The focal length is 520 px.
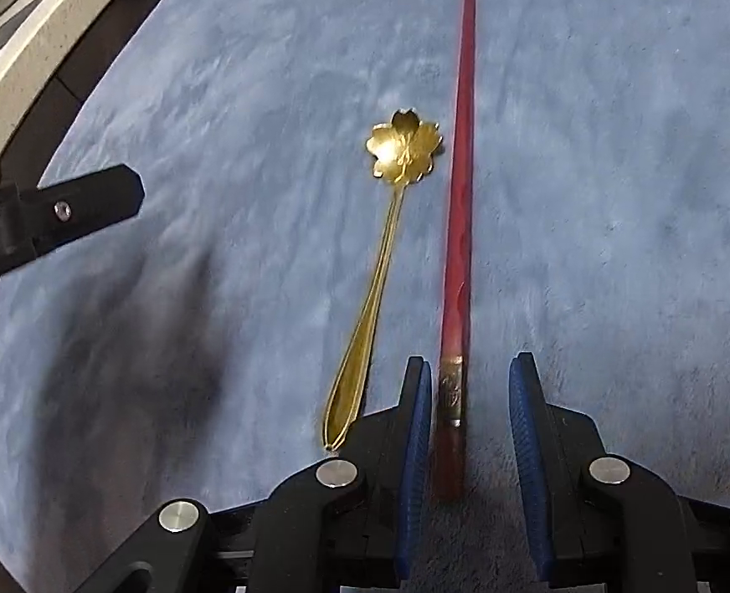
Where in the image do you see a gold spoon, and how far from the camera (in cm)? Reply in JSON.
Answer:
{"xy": [380, 260], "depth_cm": 17.4}

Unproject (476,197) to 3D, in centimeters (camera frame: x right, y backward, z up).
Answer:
(3.7, -16.8, 3.3)

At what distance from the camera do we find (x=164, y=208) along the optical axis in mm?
240

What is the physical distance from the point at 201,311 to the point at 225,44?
0.18 m

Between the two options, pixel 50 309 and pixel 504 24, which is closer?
pixel 504 24

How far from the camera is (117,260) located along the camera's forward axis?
0.24 meters

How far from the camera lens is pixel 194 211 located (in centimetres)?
22.8

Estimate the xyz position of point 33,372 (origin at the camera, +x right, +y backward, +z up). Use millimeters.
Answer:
(-188, -245, -46)

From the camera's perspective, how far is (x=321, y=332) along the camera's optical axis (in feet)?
0.57

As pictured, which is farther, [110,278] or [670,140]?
[110,278]

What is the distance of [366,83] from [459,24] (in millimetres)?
50

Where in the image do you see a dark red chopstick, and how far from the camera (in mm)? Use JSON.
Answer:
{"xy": [460, 151], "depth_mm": 176}

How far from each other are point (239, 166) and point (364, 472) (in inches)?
7.00

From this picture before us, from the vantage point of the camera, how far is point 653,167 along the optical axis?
0.14 meters

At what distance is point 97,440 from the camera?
203 millimetres

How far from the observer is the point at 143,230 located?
0.24 metres

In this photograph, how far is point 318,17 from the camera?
25.6 cm

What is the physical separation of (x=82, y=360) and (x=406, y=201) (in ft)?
0.57

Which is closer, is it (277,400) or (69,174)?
(277,400)
